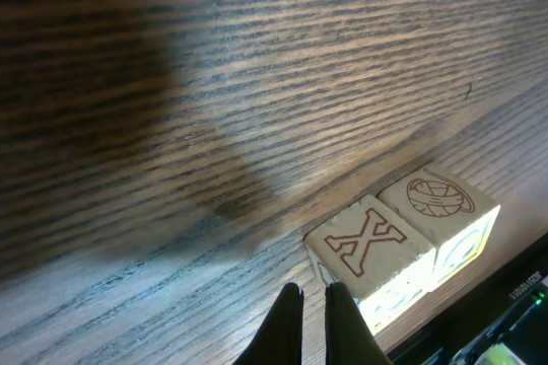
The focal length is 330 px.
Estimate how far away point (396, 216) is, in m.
0.112
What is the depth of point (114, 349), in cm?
9.1
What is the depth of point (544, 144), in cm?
19.1
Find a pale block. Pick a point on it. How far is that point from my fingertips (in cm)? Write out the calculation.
Where the fingertips would meet: at (307, 299), depth ≈ 9.5 cm
Pale block: at (450, 212), depth ≈ 11.2 cm
Ahead = object depth − fingertip depth = 11.2 − 9.5 = 1.7 cm
Right of the fingertips ≈ 4.8 cm
Down from the fingertips ≈ -2.4 cm
Total distance = √(ahead² + right² + down²) = √(1.7² + 4.8² + (-2.4)²) = 5.6 cm
